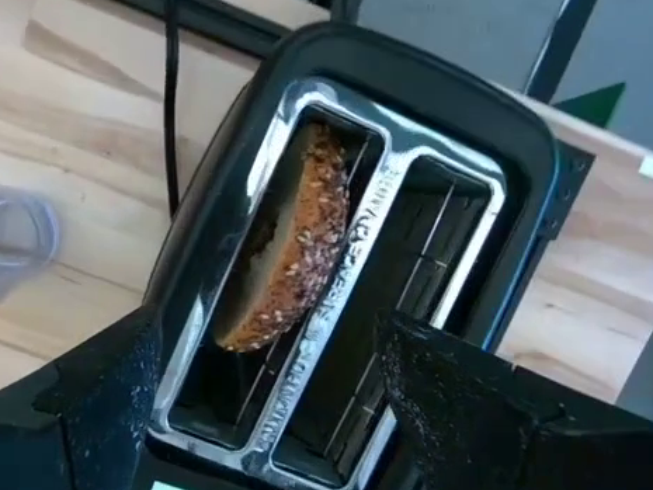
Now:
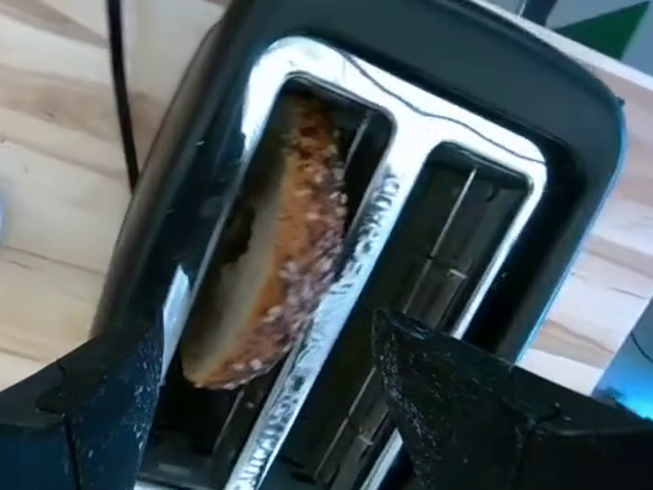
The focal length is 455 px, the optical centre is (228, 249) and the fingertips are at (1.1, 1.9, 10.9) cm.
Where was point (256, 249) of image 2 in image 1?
[280, 232]
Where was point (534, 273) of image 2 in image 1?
[496, 258]
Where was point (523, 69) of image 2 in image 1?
[477, 103]
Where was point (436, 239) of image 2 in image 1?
[425, 240]
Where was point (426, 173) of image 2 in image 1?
[413, 183]
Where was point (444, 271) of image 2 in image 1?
[432, 264]
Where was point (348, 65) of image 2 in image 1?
[351, 97]
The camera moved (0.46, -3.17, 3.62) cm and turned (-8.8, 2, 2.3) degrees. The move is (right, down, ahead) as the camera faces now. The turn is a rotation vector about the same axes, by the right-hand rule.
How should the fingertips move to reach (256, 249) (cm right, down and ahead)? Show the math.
Match in image 1: (280, 232)
Lens distortion: small
Corrected for the turn = (280, 232) rotated by (8.8, -2, -2.3) degrees = (263, 159)
Disparity in y = 159 - 249 = -90 px
Pixels from centre = 159 - 249 = -90 px
Depth = (focal length * move down - pixels from centre * move ahead) / disparity = (455 * (-3.17) - (-90) * 3.62) / (-90) = (-1442.35 - (-325.8)) / (-90) = -1116.55 / (-90) = 12.4 cm
Right of the camera = (x - centre x) * depth / focal length = (256 - 228) * 12.4 / 455 = 0.8 cm
Down from the camera = (y - centre y) * depth / focal length = (249 - 249) * 12.4 / 455 = 0.0 cm
Offset = (right, down, depth) - fingertips = (0.8, 0.0, 12.4) - (1.1, 1.9, 10.9) = (-0.3, -1.9, 1.5) cm
Between the fingers? no
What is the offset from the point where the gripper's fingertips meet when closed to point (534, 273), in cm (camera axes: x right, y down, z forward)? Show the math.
Match in image 1: (496, 258)
Lens distortion: small
Corrected for the turn = (496, 258) rotated by (8.8, -2, -2.3) degrees = (476, 178)
Disparity in y = 178 - 273 = -95 px
Pixels from centre = 178 - 249 = -71 px
Depth = (focal length * move down - pixels from centre * move ahead) / disparity = (455 * (-3.17) - (-71) * 3.62) / (-95) = (-1442.35 - (-257.02)) / (-95) = -1185.33 / (-95) = 12.5 cm
Right of the camera = (x - centre x) * depth / focal length = (534 - 228) * 12.5 / 455 = 8.4 cm
Down from the camera = (y - centre y) * depth / focal length = (273 - 249) * 12.5 / 455 = 0.7 cm
Offset = (right, down, depth) - fingertips = (8.4, 0.7, 12.5) - (1.1, 1.9, 10.9) = (7.3, -1.2, 1.6) cm
Between the fingers? no
